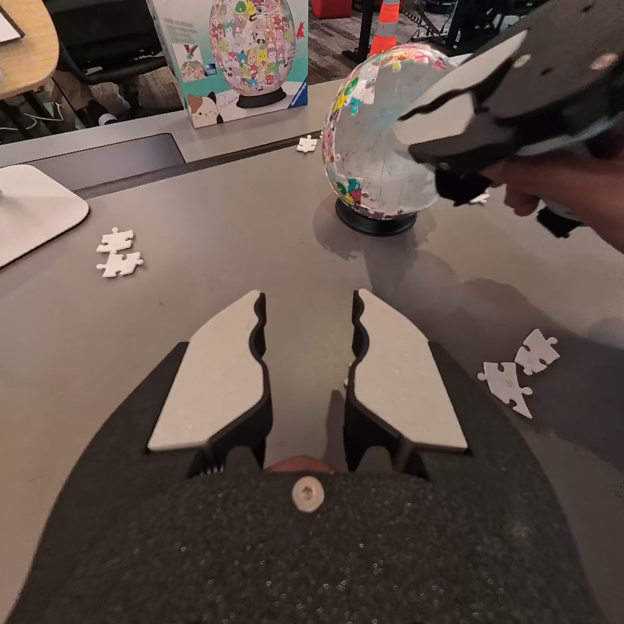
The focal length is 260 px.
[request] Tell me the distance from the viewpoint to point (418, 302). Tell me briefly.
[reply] In camera coordinates, point (418, 302) has a depth of 9.2 inches.
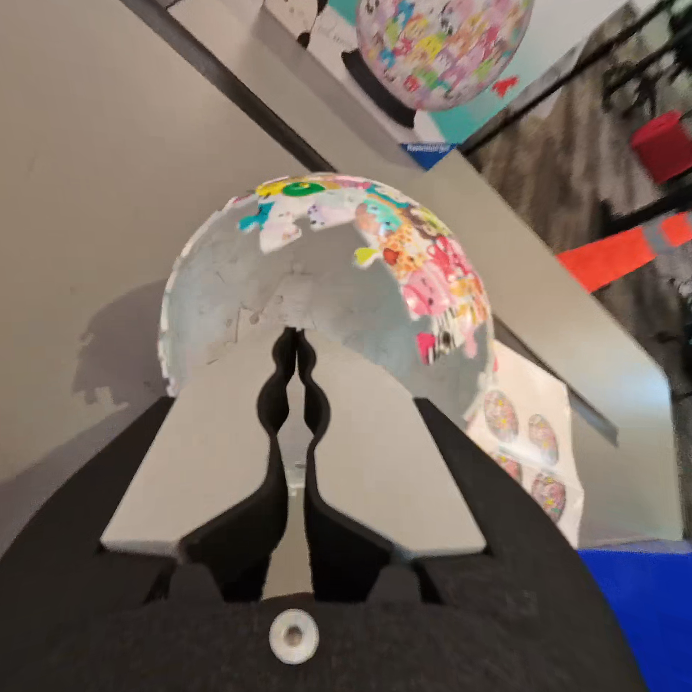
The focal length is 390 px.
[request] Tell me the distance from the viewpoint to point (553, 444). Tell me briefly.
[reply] In camera coordinates, point (553, 444) has a depth of 15.1 inches.
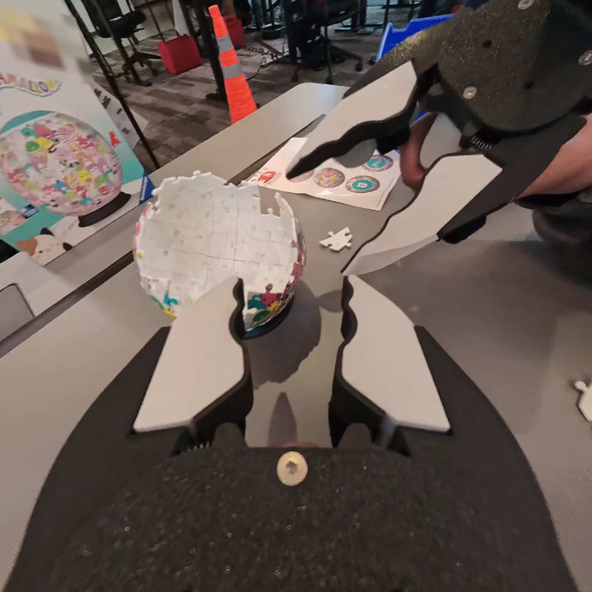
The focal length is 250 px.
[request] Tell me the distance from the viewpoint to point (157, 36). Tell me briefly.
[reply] In camera coordinates, point (157, 36) has a depth of 166.7 inches.
